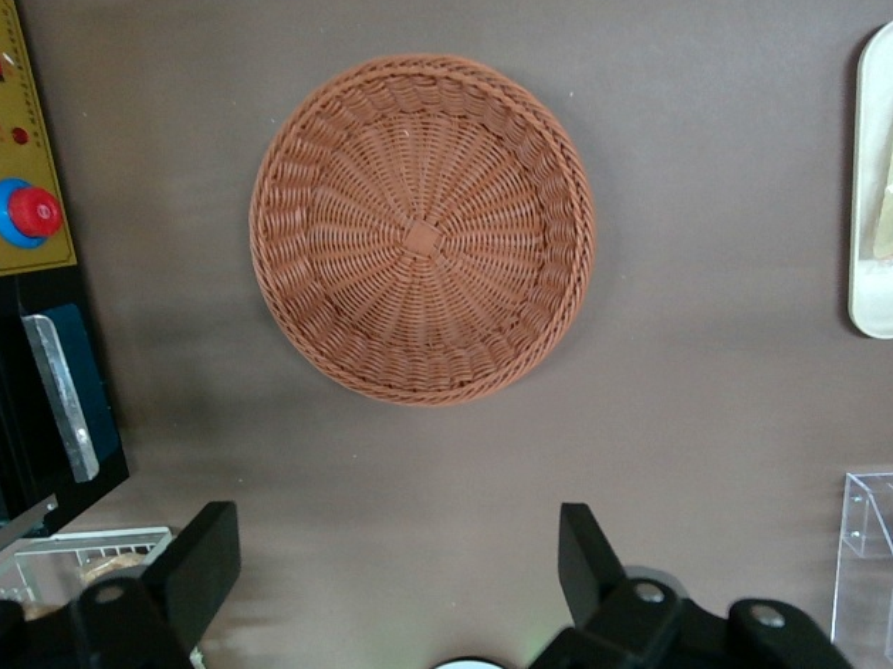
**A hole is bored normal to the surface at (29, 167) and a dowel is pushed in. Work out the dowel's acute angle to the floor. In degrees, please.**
Approx. 3 degrees.

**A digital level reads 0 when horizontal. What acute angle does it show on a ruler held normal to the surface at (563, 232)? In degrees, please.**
Approx. 29 degrees.

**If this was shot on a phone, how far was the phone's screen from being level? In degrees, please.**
Approx. 17 degrees.

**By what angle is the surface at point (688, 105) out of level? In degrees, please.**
Approx. 0 degrees.

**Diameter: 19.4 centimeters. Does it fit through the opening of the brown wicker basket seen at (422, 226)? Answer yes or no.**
Yes.

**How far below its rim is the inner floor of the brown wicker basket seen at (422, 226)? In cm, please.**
Approx. 4.5 centimeters.

